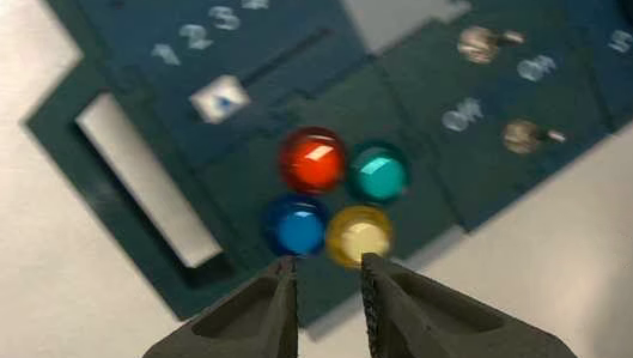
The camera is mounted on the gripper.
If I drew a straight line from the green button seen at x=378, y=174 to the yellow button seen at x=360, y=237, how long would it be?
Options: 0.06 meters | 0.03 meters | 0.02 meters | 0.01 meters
0.03 meters
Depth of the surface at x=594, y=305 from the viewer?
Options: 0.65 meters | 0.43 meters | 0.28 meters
0.43 meters
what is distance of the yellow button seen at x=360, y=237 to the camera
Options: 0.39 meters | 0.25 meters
0.25 meters
